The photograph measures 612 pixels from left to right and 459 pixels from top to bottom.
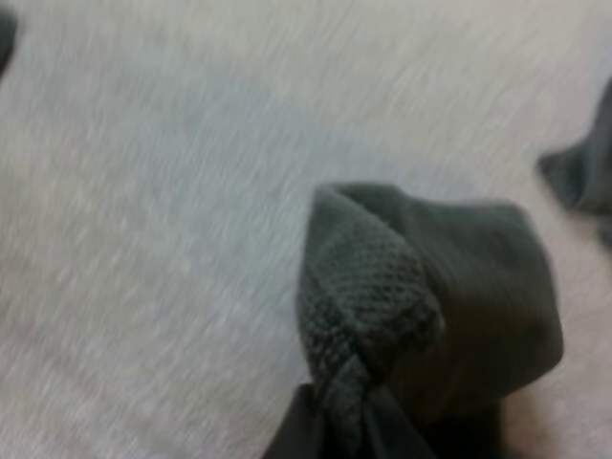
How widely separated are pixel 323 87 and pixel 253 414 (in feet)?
0.72

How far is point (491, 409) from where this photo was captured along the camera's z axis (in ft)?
1.09

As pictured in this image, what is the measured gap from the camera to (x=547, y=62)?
16.34 inches

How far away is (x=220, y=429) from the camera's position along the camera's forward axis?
1.084 feet

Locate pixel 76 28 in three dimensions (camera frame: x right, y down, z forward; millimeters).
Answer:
(-160, -143, 398)

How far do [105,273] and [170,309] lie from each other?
45mm

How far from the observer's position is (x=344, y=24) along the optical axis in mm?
415

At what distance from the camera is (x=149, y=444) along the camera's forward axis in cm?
32.6

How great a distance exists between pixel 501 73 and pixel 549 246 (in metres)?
0.13

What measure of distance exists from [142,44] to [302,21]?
11.2 cm

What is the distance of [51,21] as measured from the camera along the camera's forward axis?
398 mm

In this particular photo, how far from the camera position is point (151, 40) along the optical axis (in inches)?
15.83

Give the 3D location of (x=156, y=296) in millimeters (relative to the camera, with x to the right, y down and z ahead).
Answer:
(-94, 35, 350)

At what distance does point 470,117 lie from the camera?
1.309 ft

